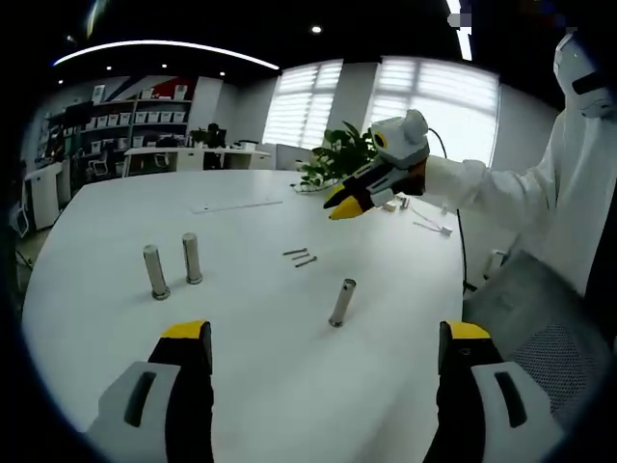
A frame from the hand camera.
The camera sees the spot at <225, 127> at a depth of 434 cm.
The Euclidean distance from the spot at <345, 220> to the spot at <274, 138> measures 373 cm.
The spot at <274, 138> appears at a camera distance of 367 cm.
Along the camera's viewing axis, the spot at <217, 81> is 354 cm out.
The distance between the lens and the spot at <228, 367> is 14 cm.
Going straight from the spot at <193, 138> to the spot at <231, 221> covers 309 cm.
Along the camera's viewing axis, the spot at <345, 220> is 62 cm out.
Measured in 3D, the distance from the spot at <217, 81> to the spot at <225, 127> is 136 cm.
